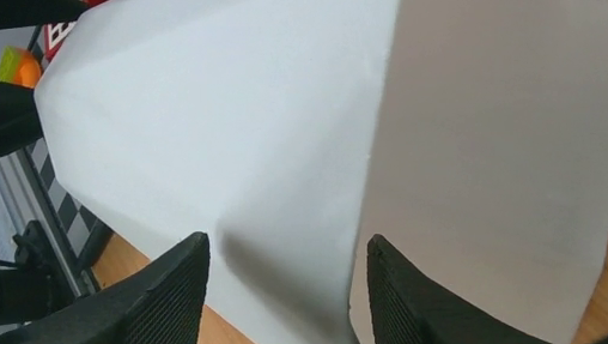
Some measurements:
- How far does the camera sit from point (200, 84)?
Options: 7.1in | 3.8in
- 7.1in
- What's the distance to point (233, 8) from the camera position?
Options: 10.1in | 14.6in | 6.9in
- 6.9in
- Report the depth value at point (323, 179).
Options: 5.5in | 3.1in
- 5.5in
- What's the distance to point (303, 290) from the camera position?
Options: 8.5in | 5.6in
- 5.6in
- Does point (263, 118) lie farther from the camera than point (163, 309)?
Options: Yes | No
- Yes
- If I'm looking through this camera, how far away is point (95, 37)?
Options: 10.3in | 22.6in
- 10.3in
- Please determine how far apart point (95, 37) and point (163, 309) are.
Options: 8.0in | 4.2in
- 8.0in
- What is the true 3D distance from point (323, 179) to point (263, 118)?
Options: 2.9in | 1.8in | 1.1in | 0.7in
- 1.1in
